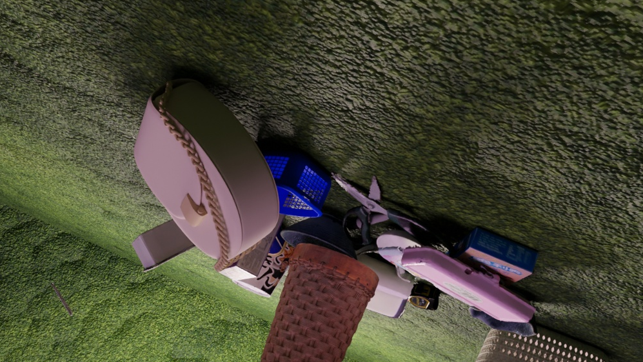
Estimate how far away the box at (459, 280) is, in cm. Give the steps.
Endpoints: (401, 251), (533, 315)
Actual span: about 21.0 cm
Apparent span = sqrt((533 - 401)^2 + (315 - 251)^2) = 147 px
Focal length: about 590 px
Distance = focal length * actual span / apparent span = 590 * 21.0 / 147 = 84.3 cm
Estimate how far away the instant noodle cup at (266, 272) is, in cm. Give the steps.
Endpoints: (291, 246), (250, 291)
Actual span: about 12.8 cm
Apparent span = sqrt((291 - 250)^2 + (291 - 246)^2) = 61 px
Distance = focal length * actual span / apparent span = 590 * 12.8 / 61 = 123.8 cm
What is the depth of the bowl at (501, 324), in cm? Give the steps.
Endpoints: (469, 313), (535, 328)
Actual span: about 11.0 cm
Apparent span = sqrt((535 - 469)^2 + (328 - 313)^2) = 68 px
Distance = focal length * actual span / apparent span = 590 * 11.0 / 68 = 95.4 cm
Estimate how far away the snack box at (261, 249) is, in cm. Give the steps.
Endpoints: (221, 273), (284, 215)
Actual span: about 14.4 cm
Apparent span = sqrt((284 - 221)^2 + (273 - 215)^2) = 86 px
Distance = focal length * actual span / apparent span = 590 * 14.4 / 86 = 98.8 cm
